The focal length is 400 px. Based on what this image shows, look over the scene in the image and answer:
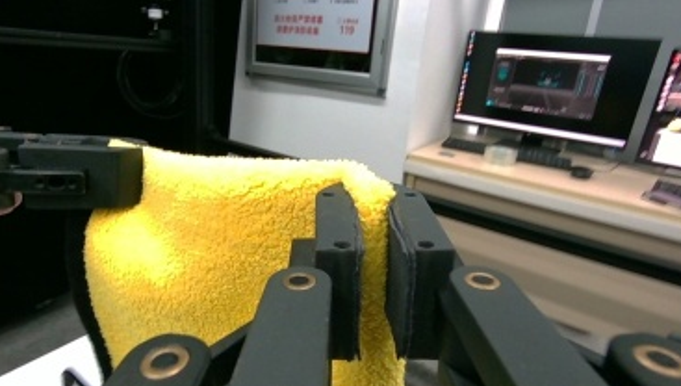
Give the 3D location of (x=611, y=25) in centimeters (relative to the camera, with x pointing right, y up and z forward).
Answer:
(100.8, 62.6, 151.5)

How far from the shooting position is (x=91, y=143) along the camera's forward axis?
6.25 inches

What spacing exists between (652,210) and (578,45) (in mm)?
655

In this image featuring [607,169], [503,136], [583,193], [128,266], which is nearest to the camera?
[128,266]

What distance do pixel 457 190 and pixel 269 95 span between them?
2.689ft

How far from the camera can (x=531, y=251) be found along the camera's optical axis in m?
1.27

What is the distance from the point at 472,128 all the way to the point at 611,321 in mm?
870

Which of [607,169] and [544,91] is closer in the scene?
[607,169]

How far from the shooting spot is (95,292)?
164mm

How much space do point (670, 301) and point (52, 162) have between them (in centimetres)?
140.1

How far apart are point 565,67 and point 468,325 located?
1641 mm

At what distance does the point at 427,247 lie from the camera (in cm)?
7.9

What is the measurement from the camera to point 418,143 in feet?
4.72

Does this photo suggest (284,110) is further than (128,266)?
Yes

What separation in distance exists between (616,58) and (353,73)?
2.857 ft

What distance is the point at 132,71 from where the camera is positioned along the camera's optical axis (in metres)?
1.37

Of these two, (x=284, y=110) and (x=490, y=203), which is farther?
(x=284, y=110)

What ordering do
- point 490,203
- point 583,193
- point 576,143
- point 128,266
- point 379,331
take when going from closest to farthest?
point 379,331, point 128,266, point 583,193, point 490,203, point 576,143

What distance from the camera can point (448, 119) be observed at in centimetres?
166.2

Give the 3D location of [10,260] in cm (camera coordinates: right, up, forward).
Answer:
(-110.4, -22.7, 130.8)

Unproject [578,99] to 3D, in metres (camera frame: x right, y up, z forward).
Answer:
(0.833, 0.329, 1.428)

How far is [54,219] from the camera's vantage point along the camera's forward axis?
138.5 cm

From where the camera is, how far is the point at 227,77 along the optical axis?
150.4cm
